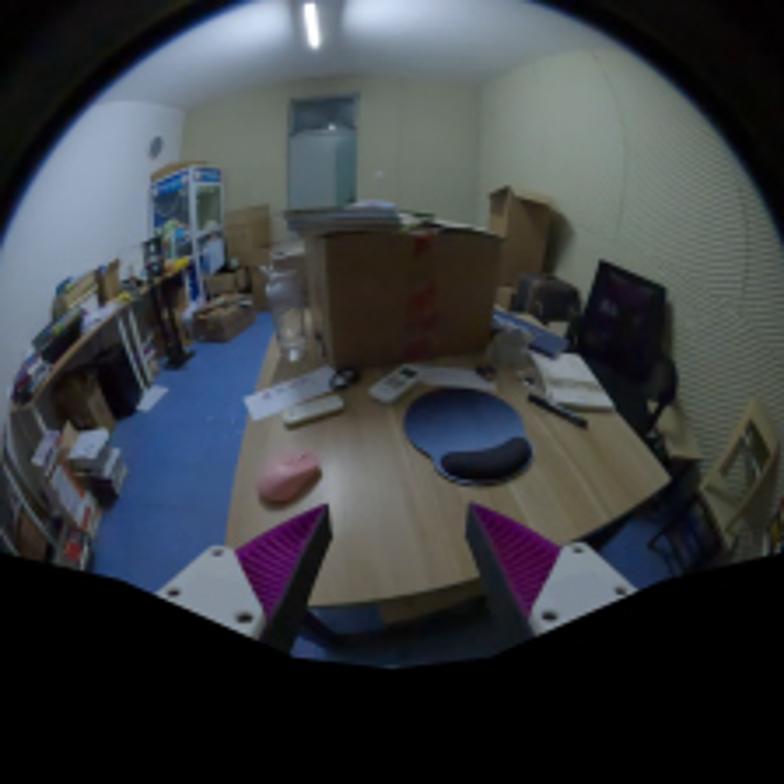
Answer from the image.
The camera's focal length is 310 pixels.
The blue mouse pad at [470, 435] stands 0.024 metres high.
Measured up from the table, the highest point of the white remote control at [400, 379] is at 0.019 metres.
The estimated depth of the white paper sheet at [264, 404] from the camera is 0.597 metres.
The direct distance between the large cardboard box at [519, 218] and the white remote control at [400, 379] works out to 1.976 metres.
